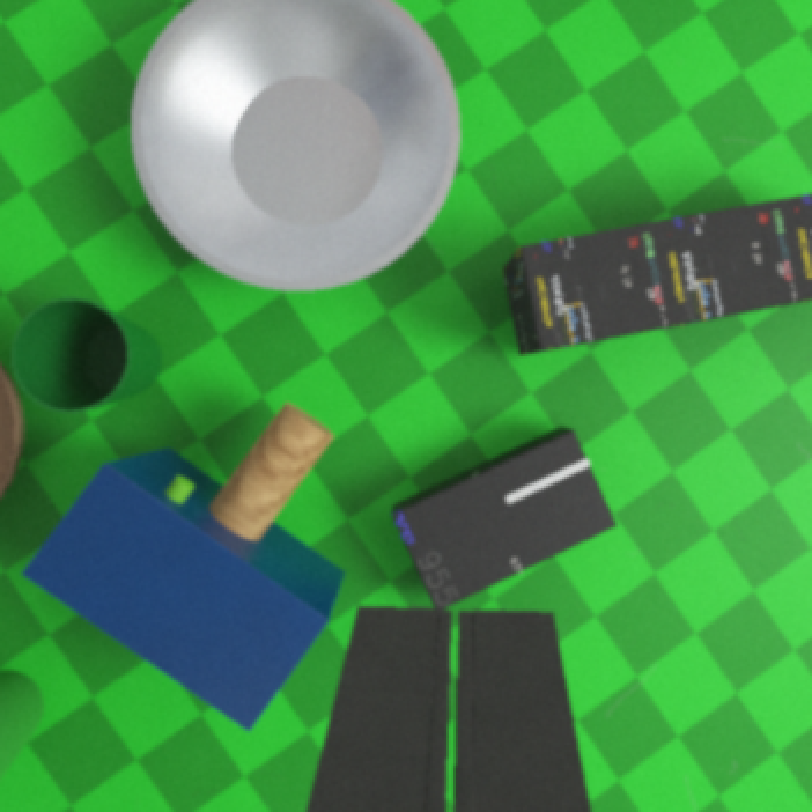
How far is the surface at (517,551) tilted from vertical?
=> 90 deg
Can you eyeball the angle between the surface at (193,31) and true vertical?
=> 38 deg
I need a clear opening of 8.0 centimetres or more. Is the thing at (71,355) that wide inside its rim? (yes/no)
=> no
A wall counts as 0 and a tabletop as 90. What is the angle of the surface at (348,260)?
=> 42 deg
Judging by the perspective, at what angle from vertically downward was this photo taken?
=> 2 deg
